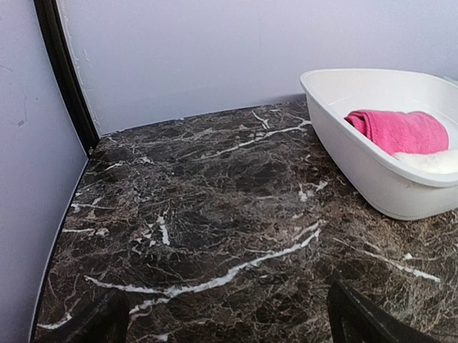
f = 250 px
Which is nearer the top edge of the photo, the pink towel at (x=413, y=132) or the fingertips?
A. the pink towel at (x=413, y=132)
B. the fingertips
A.
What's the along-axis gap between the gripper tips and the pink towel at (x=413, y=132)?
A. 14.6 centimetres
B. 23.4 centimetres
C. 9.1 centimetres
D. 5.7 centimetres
A.
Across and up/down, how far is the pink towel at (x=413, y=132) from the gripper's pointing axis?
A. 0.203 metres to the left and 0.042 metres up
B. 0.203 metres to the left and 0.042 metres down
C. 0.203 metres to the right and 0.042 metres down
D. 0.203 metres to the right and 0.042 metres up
D.
